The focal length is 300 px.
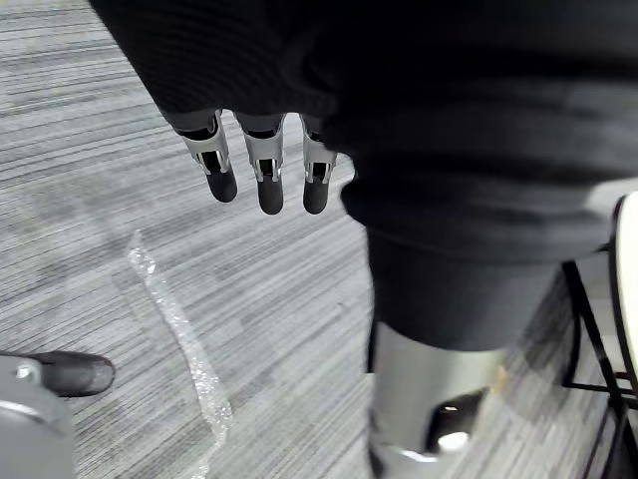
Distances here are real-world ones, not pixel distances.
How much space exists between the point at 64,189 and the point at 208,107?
578 millimetres

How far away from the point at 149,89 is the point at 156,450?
621mm

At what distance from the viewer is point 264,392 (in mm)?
630

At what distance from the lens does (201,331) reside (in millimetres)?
583

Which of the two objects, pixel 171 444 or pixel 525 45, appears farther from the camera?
pixel 171 444

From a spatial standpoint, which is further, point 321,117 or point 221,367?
point 221,367

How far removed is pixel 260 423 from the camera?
61.5 centimetres

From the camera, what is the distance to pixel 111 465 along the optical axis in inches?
18.81

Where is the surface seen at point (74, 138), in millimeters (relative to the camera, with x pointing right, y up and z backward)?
(-445, 197, -528)

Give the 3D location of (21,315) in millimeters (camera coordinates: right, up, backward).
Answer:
(-461, -98, -450)

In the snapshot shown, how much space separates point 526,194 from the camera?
0.158 feet

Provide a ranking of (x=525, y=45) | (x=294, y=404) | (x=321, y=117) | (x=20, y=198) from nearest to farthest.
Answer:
1. (x=525, y=45)
2. (x=321, y=117)
3. (x=20, y=198)
4. (x=294, y=404)

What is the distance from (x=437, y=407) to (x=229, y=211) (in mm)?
647

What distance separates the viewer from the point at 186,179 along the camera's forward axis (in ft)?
2.022

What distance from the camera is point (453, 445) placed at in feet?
0.214

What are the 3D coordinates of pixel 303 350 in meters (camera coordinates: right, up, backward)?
(-0.057, -0.232, -0.697)

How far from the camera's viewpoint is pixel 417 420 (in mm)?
65

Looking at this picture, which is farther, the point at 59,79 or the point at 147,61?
the point at 59,79

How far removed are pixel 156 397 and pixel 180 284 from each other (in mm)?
197

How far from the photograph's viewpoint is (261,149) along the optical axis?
15.2 cm

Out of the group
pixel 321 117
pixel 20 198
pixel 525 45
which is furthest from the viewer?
pixel 20 198

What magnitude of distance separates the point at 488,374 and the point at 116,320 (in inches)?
23.78

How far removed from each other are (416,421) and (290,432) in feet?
2.252
